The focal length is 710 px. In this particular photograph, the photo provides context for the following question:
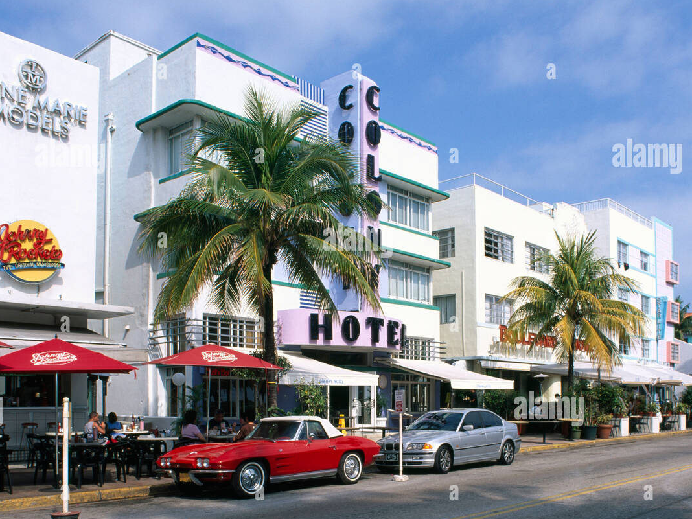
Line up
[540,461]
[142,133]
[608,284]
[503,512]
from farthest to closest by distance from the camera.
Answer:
[608,284] → [142,133] → [540,461] → [503,512]

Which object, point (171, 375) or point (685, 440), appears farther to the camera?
point (685, 440)

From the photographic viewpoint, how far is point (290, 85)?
84.7ft

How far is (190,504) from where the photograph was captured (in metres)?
11.7

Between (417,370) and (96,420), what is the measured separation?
12705mm

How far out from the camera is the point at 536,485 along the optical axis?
13375 millimetres

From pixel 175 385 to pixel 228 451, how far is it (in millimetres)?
10008

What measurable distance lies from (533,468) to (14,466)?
12291 mm

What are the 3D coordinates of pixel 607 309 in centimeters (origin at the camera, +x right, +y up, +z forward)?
(1050, -200, 2829)

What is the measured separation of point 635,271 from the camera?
48.5m

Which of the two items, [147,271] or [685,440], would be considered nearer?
[147,271]

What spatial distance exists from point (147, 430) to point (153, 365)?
373cm

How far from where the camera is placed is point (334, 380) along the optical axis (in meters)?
19.4

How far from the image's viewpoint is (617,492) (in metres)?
12.2

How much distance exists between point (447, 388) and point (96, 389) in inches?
644

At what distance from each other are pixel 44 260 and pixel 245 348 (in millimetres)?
6562

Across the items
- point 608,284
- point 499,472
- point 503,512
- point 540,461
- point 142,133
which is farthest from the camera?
point 608,284

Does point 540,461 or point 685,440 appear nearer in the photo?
point 540,461

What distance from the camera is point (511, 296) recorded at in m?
33.8

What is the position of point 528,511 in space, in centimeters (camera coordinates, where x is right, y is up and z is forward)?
(265, -367, 1022)

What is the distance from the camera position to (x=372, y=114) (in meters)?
26.0

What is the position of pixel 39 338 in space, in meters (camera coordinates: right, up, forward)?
(-7.61, -1.97, 17.74)

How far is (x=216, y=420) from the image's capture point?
52.8 feet
